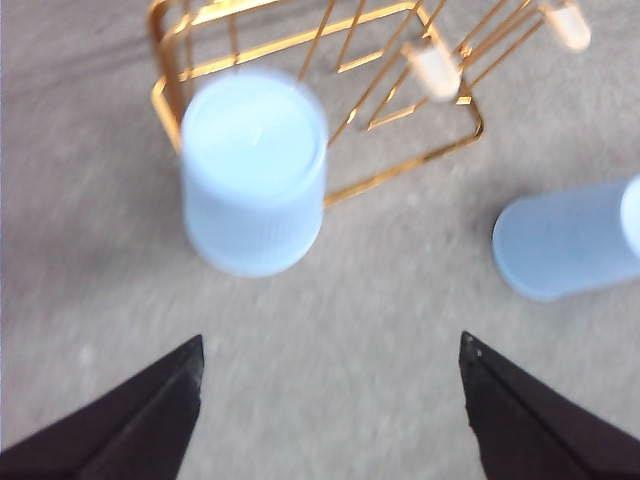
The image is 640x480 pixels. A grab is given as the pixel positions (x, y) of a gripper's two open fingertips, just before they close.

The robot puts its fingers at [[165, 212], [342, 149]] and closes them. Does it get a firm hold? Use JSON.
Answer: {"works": true}

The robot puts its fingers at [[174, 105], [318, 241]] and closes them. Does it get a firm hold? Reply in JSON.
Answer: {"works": true}

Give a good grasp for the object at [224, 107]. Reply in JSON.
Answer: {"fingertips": [[159, 165], [335, 199]]}

